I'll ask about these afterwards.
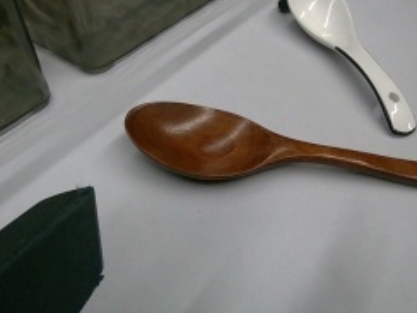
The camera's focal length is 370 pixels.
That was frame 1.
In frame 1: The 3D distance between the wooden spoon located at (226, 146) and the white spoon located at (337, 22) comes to 13.3 cm.
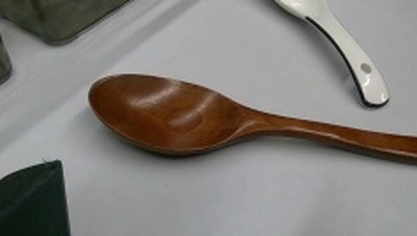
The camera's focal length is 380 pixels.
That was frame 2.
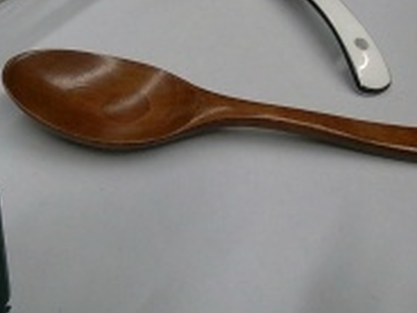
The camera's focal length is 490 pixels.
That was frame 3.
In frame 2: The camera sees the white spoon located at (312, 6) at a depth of 23.7 cm.
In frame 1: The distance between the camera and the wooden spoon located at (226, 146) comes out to 16.6 cm.
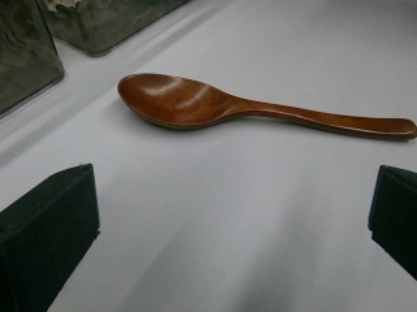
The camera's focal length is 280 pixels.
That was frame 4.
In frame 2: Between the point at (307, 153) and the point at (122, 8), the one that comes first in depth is the point at (307, 153).
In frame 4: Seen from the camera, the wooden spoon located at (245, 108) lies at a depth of 16.9 cm.
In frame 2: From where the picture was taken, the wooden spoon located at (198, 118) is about 16.7 cm away.
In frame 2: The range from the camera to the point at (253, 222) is 14.7 cm.
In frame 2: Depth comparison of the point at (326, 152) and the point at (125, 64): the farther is the point at (125, 64).
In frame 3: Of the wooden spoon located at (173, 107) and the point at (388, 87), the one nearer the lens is the wooden spoon located at (173, 107).
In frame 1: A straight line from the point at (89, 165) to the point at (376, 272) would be 13.1 cm long.
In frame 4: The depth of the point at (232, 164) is 15.8 cm.
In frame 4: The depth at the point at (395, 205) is 7.6 cm.
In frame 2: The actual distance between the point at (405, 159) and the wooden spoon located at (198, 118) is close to 9.6 cm.
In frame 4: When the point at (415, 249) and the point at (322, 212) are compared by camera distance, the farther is the point at (322, 212).
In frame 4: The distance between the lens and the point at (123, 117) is 17.4 cm.
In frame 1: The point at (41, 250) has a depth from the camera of 6.9 cm.
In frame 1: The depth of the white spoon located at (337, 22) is 23.8 cm.
